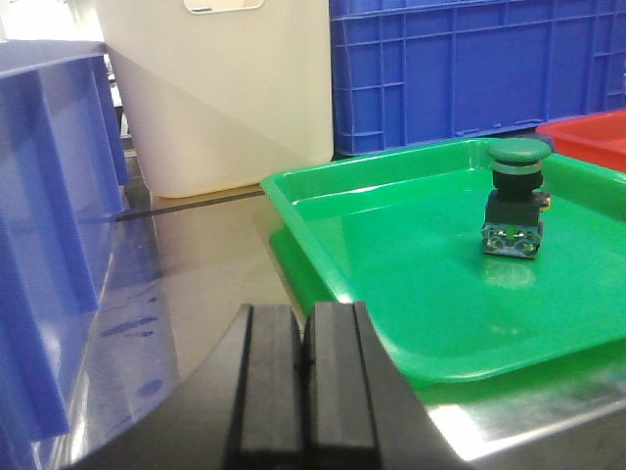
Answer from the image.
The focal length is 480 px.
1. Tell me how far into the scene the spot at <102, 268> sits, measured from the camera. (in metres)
About 0.366 metres from the camera.
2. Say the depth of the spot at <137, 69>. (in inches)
I'd estimate 18.3 inches.
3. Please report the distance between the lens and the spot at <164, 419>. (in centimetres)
About 7.3 centimetres from the camera.
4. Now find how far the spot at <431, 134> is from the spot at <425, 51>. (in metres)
About 0.100 metres apart.
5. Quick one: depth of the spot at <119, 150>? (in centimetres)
It's roughly 53.5 centimetres from the lens.
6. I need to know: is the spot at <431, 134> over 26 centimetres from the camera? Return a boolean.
True
